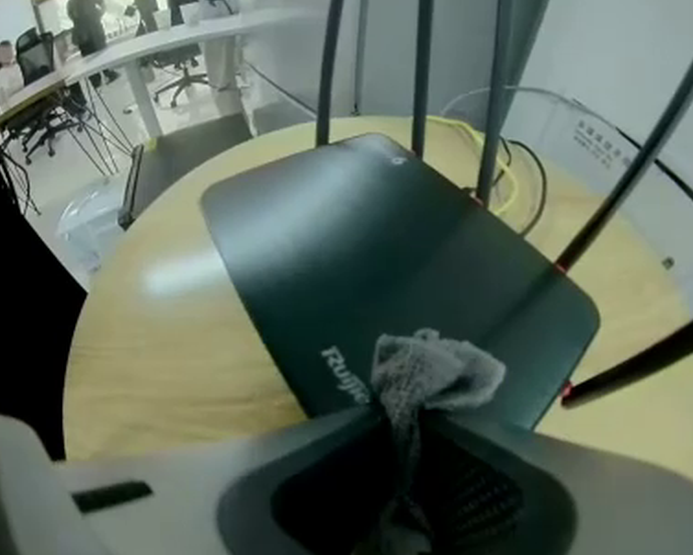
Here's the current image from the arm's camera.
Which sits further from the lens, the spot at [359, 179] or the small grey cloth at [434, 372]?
spot at [359, 179]

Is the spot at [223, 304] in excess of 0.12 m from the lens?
yes

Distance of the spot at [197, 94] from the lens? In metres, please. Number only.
2.289

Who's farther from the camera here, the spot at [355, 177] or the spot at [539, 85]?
spot at [539, 85]

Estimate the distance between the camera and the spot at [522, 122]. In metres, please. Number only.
0.399

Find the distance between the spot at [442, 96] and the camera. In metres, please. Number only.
0.505

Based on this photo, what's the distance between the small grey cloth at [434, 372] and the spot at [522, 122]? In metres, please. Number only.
0.525

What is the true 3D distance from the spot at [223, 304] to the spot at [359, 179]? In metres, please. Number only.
0.136

